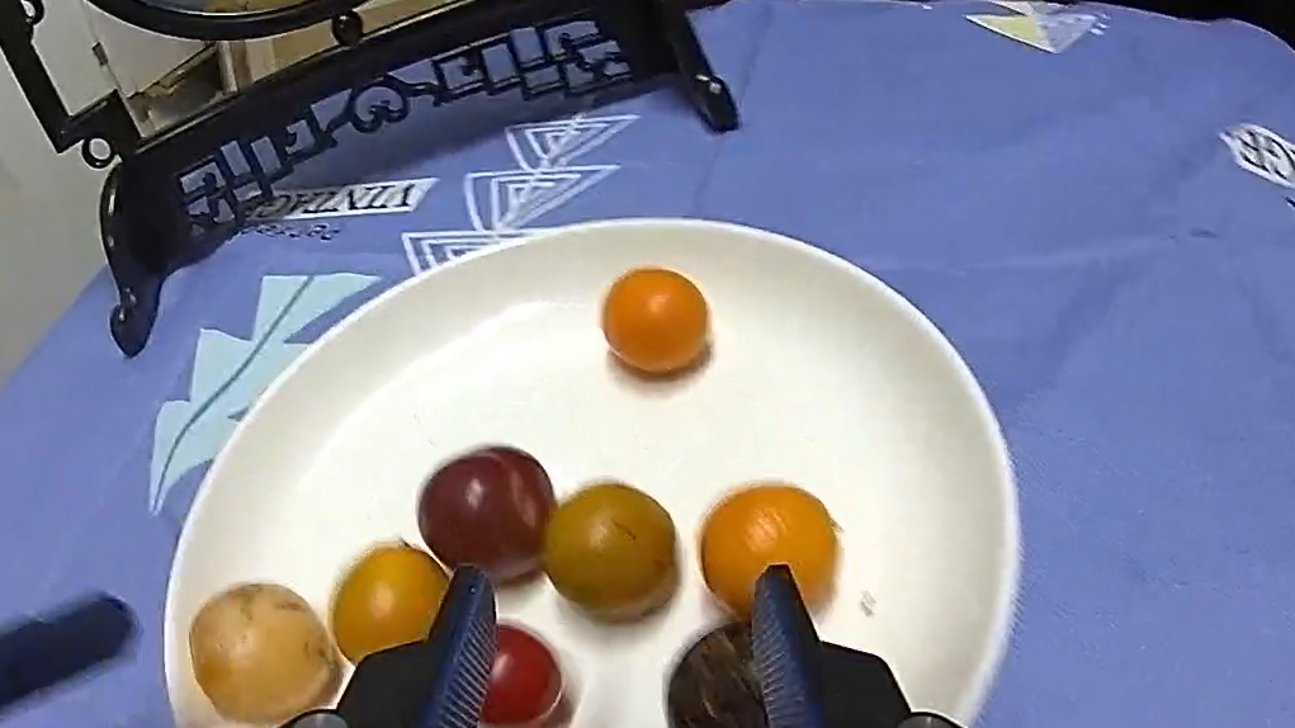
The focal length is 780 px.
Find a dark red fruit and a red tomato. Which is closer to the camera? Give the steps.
Dark red fruit: pixel (483, 507), depth ≈ 20.8 cm
Red tomato: pixel (527, 685), depth ≈ 17.6 cm
Depths: 17.6 < 20.8
Answer: red tomato
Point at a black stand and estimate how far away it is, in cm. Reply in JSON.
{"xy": [596, 26], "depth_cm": 43.7}
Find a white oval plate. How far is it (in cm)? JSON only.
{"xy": [828, 387], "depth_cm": 24.9}
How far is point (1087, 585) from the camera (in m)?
0.190
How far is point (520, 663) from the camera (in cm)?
17.8
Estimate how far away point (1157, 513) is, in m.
0.197
